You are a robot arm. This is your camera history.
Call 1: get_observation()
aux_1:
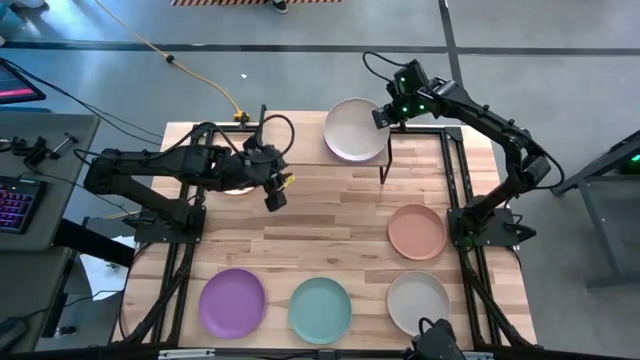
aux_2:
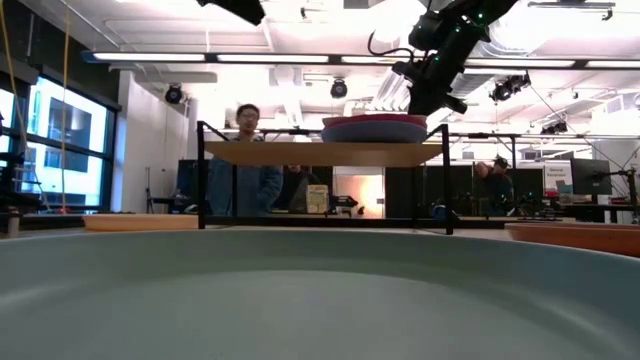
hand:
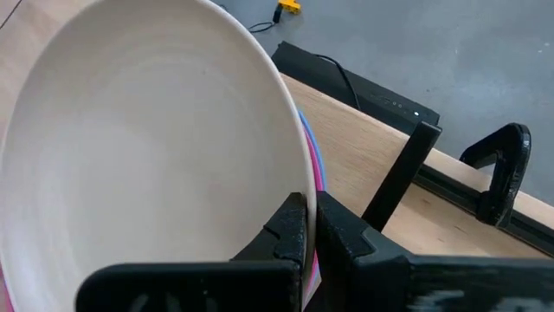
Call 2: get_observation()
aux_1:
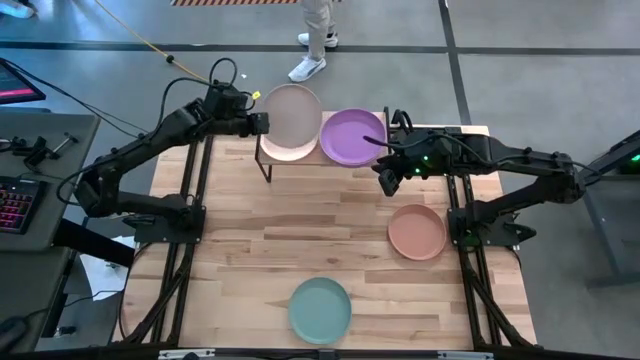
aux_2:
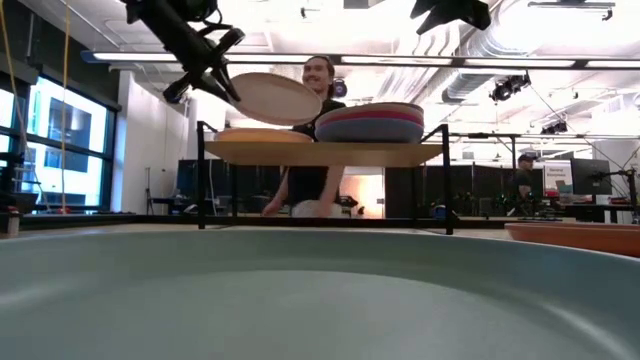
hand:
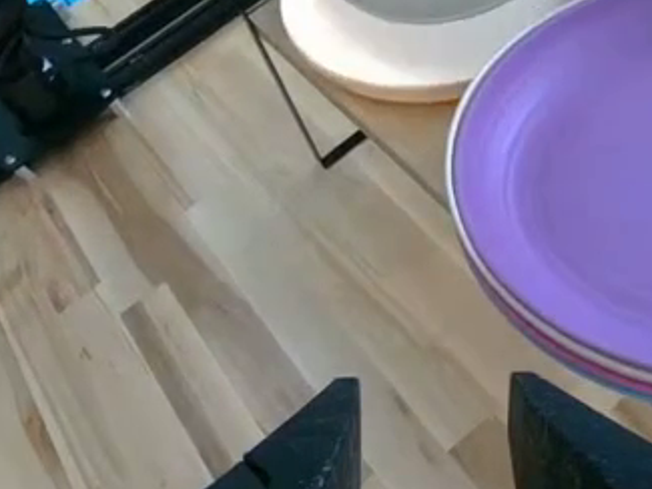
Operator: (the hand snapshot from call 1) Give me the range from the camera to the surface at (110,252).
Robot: 0.172 meters
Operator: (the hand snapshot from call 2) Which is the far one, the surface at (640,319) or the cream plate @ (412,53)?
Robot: the cream plate @ (412,53)
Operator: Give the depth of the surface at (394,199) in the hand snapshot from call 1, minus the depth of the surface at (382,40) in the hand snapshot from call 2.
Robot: -0.250 meters
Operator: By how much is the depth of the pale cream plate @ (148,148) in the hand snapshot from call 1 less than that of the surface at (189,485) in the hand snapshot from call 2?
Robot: 0.262 meters
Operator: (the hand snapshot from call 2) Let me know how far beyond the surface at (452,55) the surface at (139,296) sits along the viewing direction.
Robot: 0.169 meters
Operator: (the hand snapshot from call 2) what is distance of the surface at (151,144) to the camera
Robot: 0.620 meters
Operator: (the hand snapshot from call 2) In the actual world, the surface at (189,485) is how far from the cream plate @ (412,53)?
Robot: 0.313 meters
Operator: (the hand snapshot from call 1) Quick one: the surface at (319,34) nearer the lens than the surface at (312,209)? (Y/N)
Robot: N
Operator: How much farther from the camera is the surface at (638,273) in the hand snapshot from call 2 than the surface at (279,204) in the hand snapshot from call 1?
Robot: 0.099 meters
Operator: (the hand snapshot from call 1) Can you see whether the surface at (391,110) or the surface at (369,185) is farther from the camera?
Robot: the surface at (391,110)
